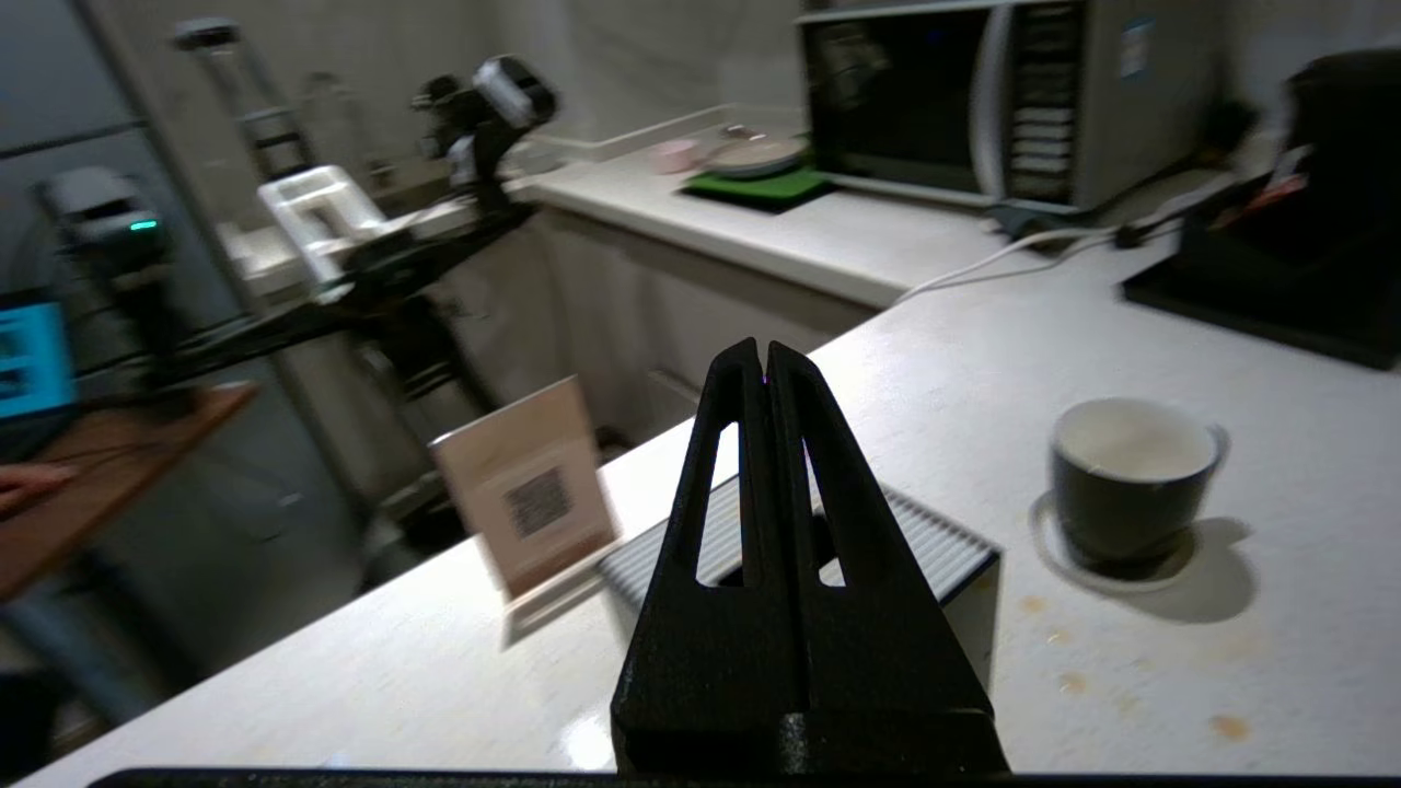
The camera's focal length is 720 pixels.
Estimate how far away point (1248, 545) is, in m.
0.48
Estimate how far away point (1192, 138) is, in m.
1.04
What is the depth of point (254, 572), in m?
1.67
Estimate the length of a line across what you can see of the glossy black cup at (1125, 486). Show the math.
True span ≈ 9.1 cm
Endpoints: (1052, 456), (1195, 516)
Span in pixels = √((1195 - 1052)² + (516 - 456)²) = 155 px
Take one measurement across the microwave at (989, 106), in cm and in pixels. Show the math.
True span ≈ 57.8 cm
Endpoints: (808, 106), (1210, 106)
Span in pixels = 1210 - 808 = 402 px
